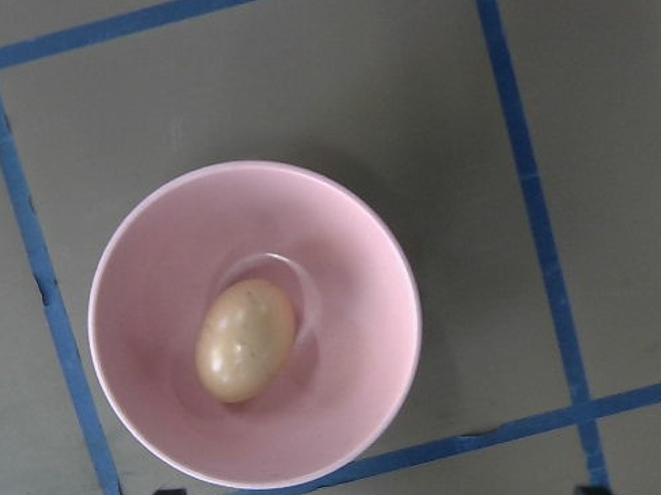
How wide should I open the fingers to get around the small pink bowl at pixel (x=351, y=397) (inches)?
Roughly 5.3 inches.
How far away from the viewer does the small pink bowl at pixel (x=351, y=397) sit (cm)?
The camera is 28.4 centimetres from the small pink bowl at pixel (x=351, y=397).
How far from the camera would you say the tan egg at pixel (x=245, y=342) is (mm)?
277 millimetres or so.
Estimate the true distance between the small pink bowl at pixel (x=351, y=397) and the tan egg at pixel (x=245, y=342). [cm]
Somewhere around 5.4 centimetres.
